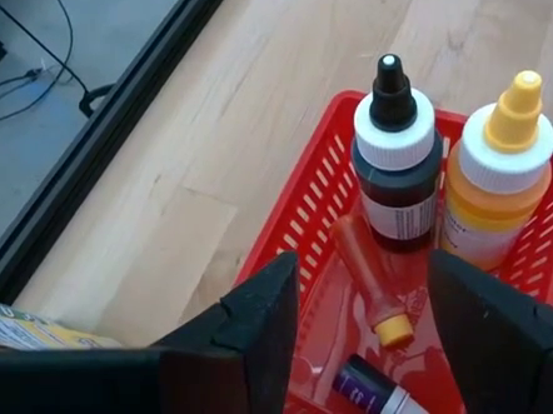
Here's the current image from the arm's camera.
Prompt: Tap the yellow squeeze bottle at (498, 170) on its side farthest from the black nozzle at (393, 101). Does it scoot left or right as the camera sees it?
Response: left

Prompt: To put the yellow squeeze bottle at (498, 170) dead centre, is aiming the camera a bit more to the left the correct fix?
Response: no

Prompt: If we cropped this photo down to only its right half, would the thin red tube at (369, 280) still be in it?
Response: yes

Prompt: Sorting by position in the frame with the lowest in the image listed first, which of the thin red tube at (369, 280) or the black nozzle at (393, 101) comes first?
Response: the thin red tube

